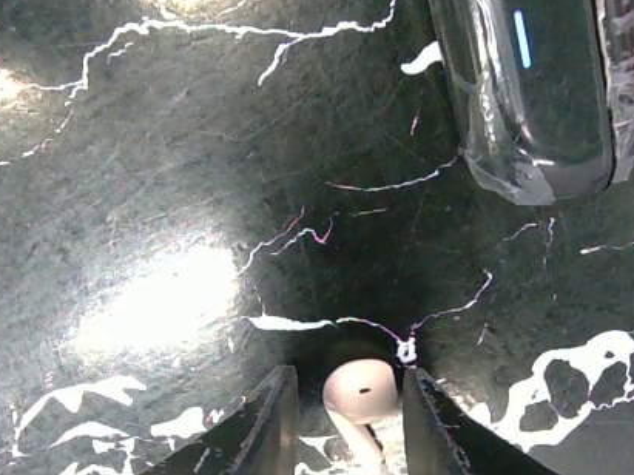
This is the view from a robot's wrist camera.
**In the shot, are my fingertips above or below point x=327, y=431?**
Above.

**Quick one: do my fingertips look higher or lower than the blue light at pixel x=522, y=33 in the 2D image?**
Lower.

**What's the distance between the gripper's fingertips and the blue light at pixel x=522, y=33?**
85 millimeters.

